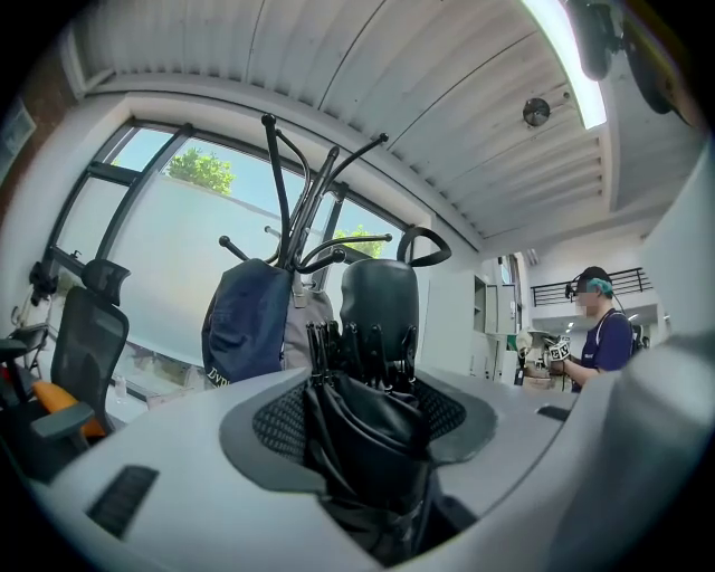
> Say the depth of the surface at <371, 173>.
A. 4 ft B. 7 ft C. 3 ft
A. 4 ft
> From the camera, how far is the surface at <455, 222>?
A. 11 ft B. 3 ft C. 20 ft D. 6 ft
D. 6 ft
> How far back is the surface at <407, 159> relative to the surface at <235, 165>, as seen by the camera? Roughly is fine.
1 ft
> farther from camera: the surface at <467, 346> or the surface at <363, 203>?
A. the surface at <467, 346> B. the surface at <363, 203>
B. the surface at <363, 203>
